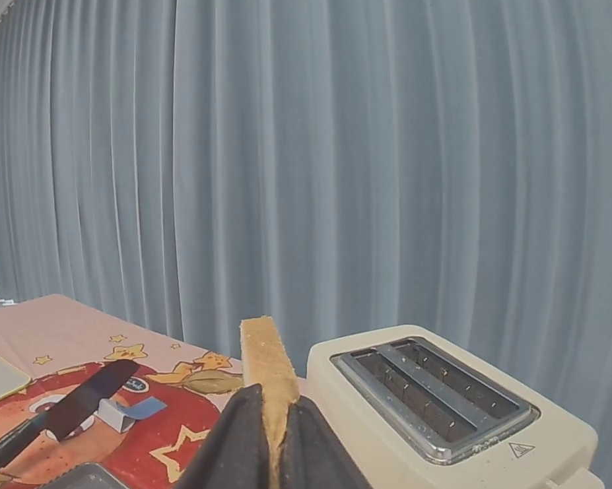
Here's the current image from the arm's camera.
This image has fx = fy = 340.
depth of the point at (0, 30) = 210 centimetres.
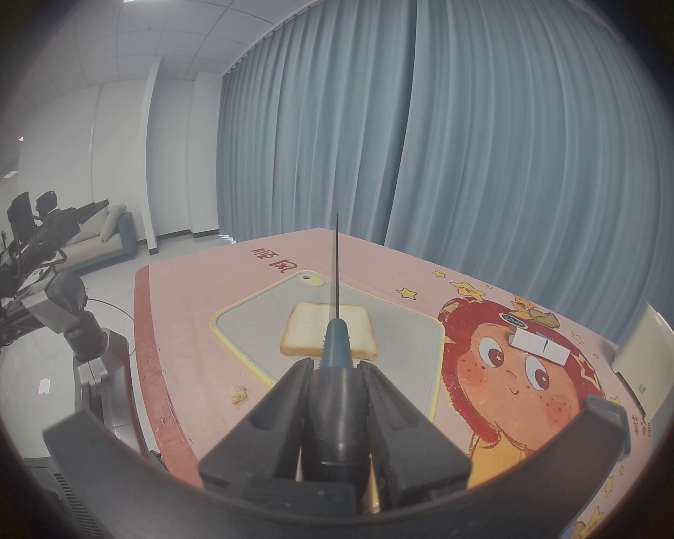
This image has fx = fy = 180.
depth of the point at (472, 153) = 66 centimetres.
